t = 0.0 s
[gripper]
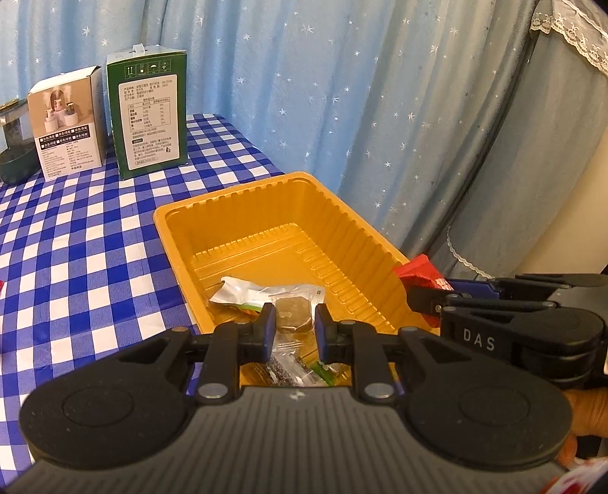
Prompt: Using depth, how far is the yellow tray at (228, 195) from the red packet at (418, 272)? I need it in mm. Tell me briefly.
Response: approx 225 mm

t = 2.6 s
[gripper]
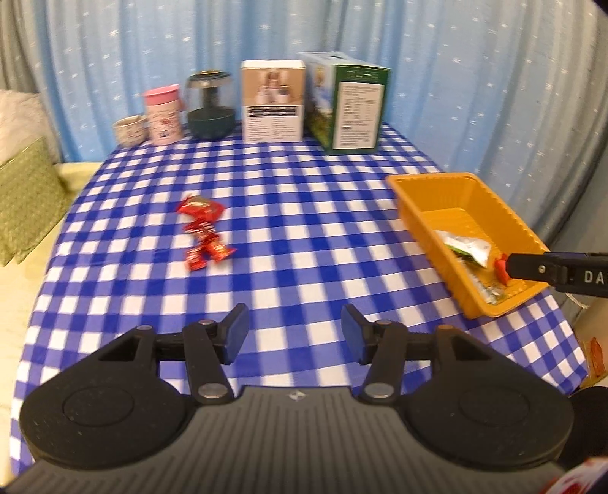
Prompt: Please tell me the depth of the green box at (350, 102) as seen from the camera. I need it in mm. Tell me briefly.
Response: 512 mm.

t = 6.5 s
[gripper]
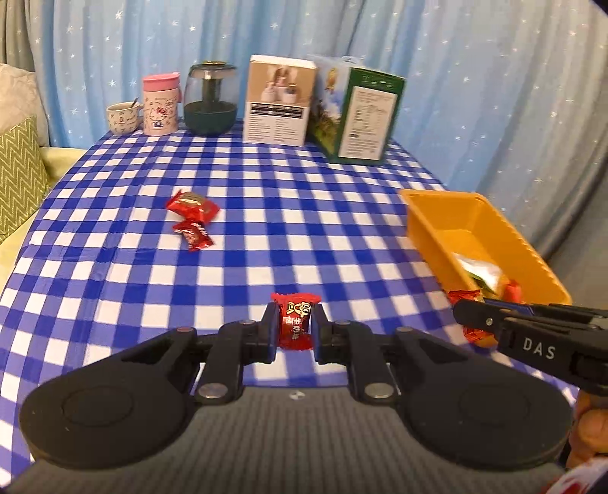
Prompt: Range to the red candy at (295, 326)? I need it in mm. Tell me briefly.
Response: It's 143 mm away.

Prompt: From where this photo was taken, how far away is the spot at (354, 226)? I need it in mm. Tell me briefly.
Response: Close to 412 mm.

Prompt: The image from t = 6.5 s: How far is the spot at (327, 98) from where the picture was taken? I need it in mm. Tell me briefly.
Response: That's 530 mm.

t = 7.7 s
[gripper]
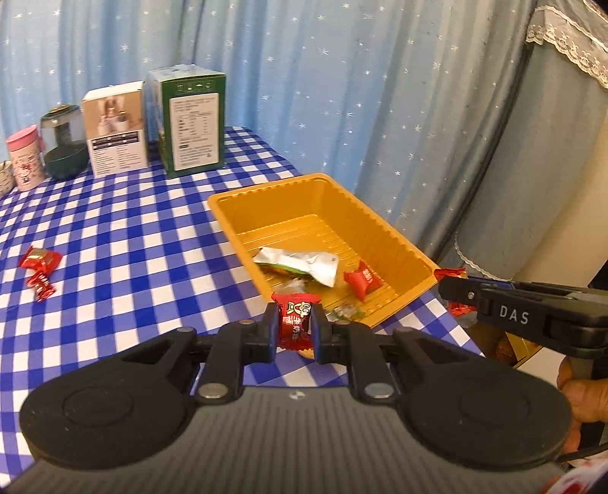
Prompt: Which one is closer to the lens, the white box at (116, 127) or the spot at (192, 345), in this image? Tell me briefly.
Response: That's the spot at (192, 345).

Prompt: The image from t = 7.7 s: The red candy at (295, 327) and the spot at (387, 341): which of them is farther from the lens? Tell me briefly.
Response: It would be the red candy at (295, 327).

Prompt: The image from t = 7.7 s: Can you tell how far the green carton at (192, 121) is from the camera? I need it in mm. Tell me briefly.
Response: About 475 mm.

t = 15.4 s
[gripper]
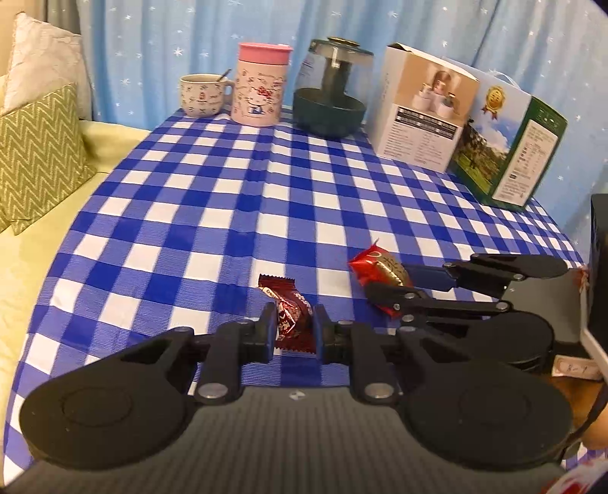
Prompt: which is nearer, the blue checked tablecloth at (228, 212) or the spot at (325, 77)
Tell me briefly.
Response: The blue checked tablecloth at (228, 212) sits closer.

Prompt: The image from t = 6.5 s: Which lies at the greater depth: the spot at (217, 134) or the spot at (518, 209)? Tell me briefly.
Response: I think the spot at (518, 209).

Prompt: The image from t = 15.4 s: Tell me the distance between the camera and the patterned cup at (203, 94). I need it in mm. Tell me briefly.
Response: Maybe 402 mm.

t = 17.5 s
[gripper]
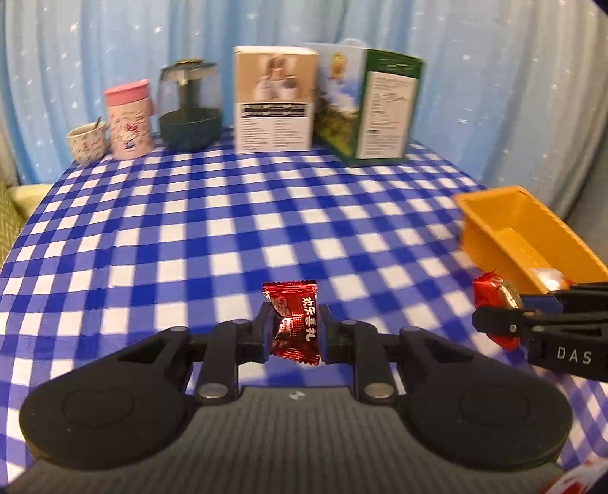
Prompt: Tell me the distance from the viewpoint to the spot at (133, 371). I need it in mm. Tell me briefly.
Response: Its depth is about 60 mm.

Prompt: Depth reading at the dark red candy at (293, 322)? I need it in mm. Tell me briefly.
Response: I'd say 147 mm.

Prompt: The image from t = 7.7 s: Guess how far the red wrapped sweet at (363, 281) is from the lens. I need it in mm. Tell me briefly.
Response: I'd estimate 349 mm.

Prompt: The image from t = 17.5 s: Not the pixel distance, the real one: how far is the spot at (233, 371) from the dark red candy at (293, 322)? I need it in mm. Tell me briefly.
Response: approx 81 mm

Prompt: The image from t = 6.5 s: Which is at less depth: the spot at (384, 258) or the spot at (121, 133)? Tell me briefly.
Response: The spot at (384, 258) is closer.

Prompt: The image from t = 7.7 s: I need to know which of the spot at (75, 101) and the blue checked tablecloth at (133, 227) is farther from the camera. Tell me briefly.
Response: My answer is the spot at (75, 101).

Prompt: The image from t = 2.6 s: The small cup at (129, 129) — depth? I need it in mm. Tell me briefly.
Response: 574 mm from the camera.

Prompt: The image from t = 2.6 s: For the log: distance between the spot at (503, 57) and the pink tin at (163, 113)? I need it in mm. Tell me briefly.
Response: Best guess: 1076 mm.

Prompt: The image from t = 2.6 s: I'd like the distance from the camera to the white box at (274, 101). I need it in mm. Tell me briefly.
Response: 564 mm, roughly.

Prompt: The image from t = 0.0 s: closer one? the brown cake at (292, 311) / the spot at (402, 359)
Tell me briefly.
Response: The spot at (402, 359), I think.

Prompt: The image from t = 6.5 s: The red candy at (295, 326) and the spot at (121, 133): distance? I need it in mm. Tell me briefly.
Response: 647 mm or so.

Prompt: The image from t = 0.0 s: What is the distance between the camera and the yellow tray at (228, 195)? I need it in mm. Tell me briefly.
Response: The yellow tray at (228, 195) sits about 321 mm away.

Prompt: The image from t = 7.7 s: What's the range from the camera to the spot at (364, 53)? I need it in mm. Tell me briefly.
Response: 761 mm from the camera.

